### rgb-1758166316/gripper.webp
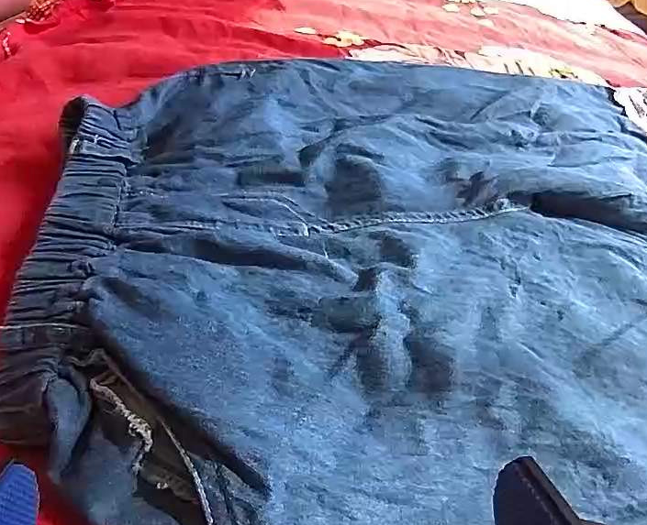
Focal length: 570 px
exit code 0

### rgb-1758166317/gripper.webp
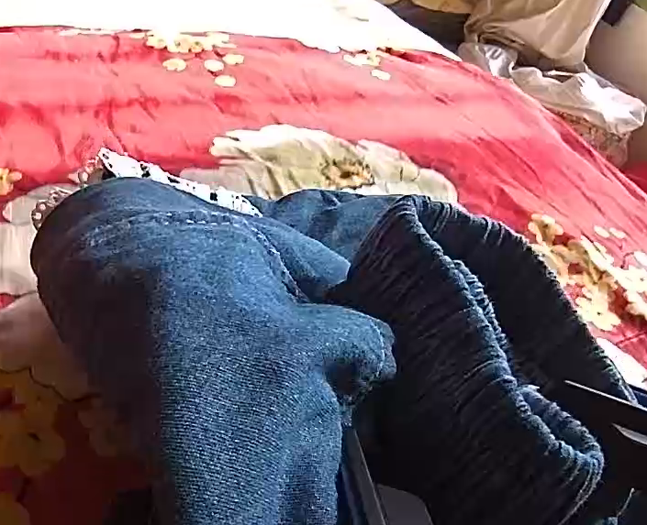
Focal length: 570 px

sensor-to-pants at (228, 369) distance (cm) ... 9.1
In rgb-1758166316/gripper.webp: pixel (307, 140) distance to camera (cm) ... 31.2
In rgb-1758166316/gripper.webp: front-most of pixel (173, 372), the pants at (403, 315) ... pixel (173, 372)
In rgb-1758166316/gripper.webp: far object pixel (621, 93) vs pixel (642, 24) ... pixel (642, 24)
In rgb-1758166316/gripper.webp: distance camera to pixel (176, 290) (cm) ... 21.1
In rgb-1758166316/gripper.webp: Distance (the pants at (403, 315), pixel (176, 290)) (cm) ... 9.0
